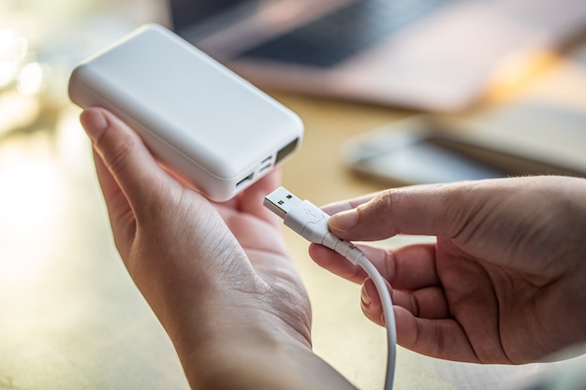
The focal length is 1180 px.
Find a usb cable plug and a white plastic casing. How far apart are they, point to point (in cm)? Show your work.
Usb cable plug: pixel (309, 223), depth ≈ 46.2 cm
White plastic casing: pixel (189, 110), depth ≈ 50.8 cm
Gap in the image plane ≈ 6.9 cm
Depth gap = 50.8 − 46.2 = 4.6 cm
Distance = √(gap in the image plane² + depth gap²) = √(6.9² + 4.6²) = 8.3 cm
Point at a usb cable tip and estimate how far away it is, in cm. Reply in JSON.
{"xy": [281, 201], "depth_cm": 47.0}
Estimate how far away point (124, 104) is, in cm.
50.8
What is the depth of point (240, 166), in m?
0.490
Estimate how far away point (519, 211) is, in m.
0.453
